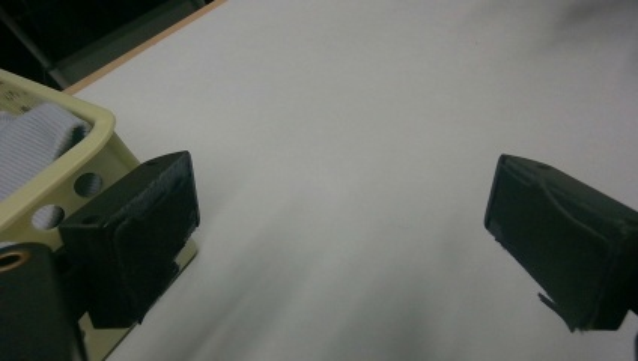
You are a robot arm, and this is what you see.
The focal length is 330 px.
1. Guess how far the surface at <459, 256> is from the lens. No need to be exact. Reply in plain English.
About 138 mm from the camera.
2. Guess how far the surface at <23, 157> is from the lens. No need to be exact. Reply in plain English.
About 118 mm from the camera.
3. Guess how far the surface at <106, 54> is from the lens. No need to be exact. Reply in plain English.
About 1498 mm from the camera.
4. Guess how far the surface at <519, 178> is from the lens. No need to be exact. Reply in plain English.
About 80 mm from the camera.
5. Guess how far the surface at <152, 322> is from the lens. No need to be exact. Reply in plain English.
About 150 mm from the camera.
